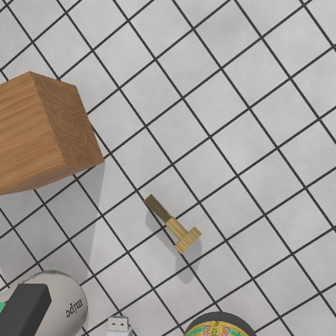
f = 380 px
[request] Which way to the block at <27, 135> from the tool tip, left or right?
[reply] Left.
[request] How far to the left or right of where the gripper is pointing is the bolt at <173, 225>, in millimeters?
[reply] Left 27 mm.
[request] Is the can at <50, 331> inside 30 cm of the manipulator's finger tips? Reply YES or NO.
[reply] YES.
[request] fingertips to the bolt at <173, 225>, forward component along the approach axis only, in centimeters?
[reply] 12.1 cm.
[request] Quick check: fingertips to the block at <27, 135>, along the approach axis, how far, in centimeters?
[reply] 11.4 cm.
